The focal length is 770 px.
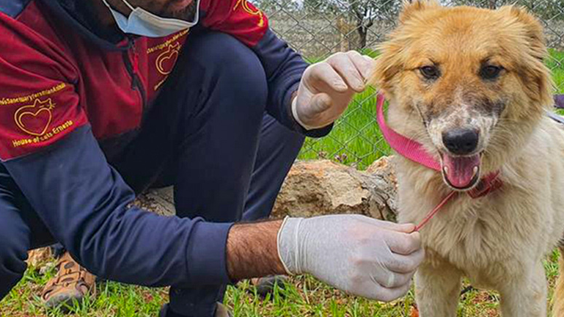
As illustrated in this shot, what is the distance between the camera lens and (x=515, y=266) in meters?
2.18

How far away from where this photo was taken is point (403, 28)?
2415mm

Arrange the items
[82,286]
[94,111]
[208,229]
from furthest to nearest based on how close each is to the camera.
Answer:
[82,286] > [94,111] > [208,229]

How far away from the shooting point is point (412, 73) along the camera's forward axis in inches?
89.1

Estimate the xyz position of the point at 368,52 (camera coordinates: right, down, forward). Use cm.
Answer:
(44, -54, 388)

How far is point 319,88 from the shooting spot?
231 centimetres

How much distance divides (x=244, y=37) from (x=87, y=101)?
24.9 inches

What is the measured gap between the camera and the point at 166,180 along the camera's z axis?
273 cm

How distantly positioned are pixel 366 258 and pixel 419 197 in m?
0.65

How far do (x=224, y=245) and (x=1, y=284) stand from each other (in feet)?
2.08

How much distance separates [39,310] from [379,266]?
1636 mm

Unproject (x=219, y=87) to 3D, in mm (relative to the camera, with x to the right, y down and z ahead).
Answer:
(-191, -218, 2378)

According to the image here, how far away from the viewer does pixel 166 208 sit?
10.5 ft

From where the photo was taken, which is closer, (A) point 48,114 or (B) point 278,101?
(A) point 48,114

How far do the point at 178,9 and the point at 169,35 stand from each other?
0.68ft

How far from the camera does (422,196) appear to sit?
2.30 m

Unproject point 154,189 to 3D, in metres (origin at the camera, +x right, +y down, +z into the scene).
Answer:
(-0.50, 0.12, 3.03)

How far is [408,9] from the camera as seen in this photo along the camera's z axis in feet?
8.03

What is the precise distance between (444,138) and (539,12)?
273 cm

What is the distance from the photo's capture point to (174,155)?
252cm

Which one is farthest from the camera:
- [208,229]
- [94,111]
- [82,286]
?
[82,286]

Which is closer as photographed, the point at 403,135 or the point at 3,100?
the point at 3,100

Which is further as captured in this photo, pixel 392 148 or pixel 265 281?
pixel 265 281
